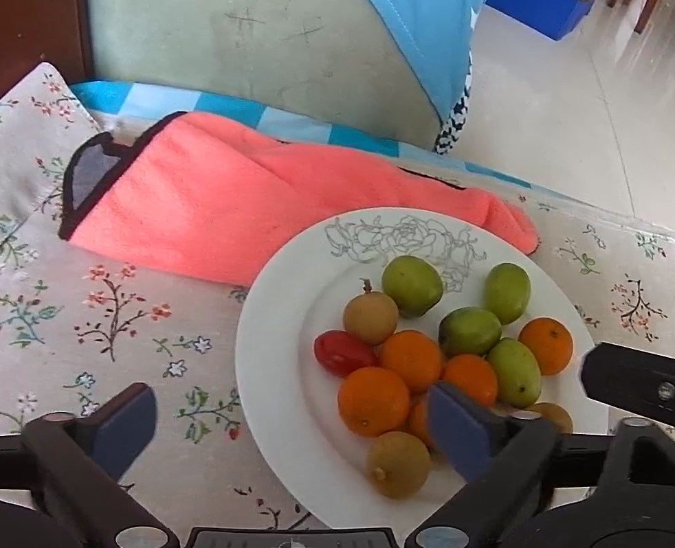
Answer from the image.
(1) Where along the depth axis is the spot at pixel column 523, row 44, counting from the camera?
[A] 26.9 cm
[B] 81.1 cm
[C] 140.8 cm
[D] 46.8 cm
Solution: [C] 140.8 cm
(2) What distance is the spot at pixel column 287, row 132 from the camera at?
[A] 76.5 cm
[B] 9.7 cm
[C] 19.3 cm
[D] 38.5 cm
Solution: [D] 38.5 cm
(3) the depth at the spot at pixel column 607, row 10?
[A] 27.6 cm
[B] 202.5 cm
[C] 104.2 cm
[D] 53.6 cm
Solution: [B] 202.5 cm
(4) How far is the spot at pixel column 626, row 184 from me, looking through this camera?
[A] 103.4 cm
[B] 72.1 cm
Solution: [A] 103.4 cm
(5) Which is farther out, the spot at pixel column 312, row 244 or the spot at pixel column 65, row 363?
[A] the spot at pixel column 65, row 363
[B] the spot at pixel column 312, row 244
Solution: [B] the spot at pixel column 312, row 244
(6) Checking: how far is the spot at pixel column 380, row 340 from the spot at pixel column 287, row 132?
[A] 5.5 cm
[B] 20.5 cm
[C] 10.7 cm
Solution: [B] 20.5 cm
